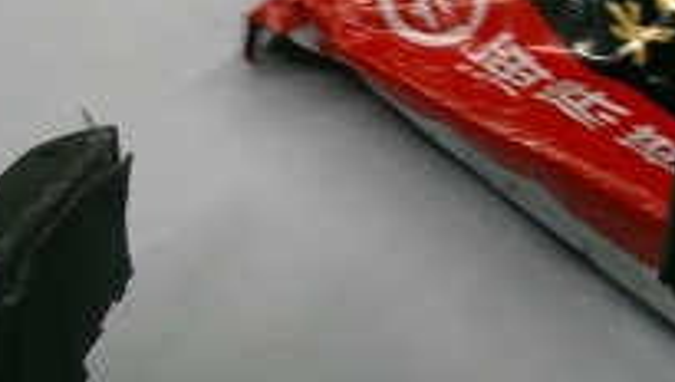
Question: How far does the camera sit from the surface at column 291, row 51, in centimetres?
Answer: About 21.0 centimeters

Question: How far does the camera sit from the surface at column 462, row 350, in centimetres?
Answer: About 15.1 centimeters

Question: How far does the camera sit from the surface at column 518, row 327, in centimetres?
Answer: About 15.3 centimeters

